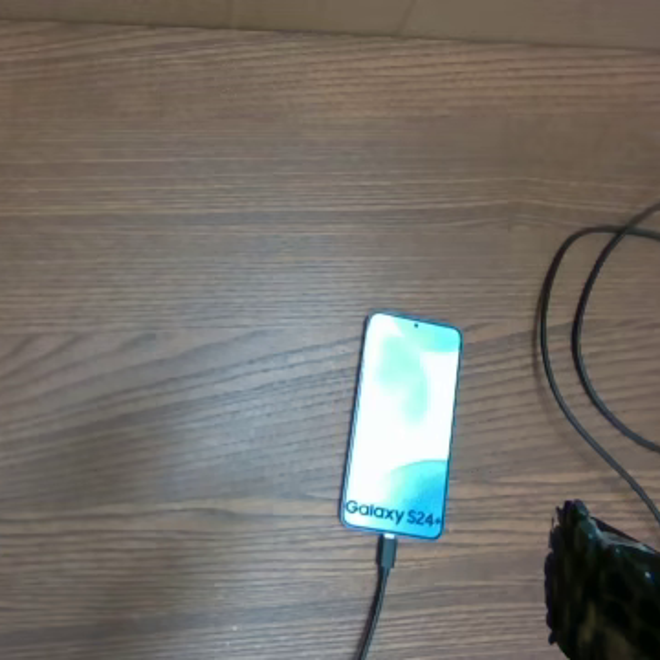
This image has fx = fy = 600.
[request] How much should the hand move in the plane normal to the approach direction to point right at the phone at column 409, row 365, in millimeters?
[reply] Move the gripper 101 mm right and 147 mm down.
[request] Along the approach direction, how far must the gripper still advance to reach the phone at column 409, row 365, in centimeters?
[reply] Looks like 31.8 cm.
